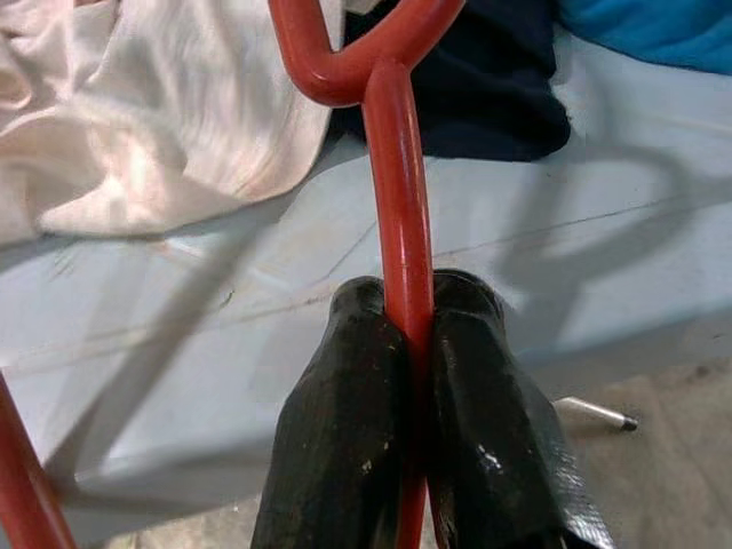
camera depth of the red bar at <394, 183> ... 8 centimetres
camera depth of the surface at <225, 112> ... 17 centimetres
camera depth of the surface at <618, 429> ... 85 centimetres
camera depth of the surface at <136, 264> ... 16 centimetres
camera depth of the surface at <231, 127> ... 17 centimetres
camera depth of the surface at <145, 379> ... 13 centimetres
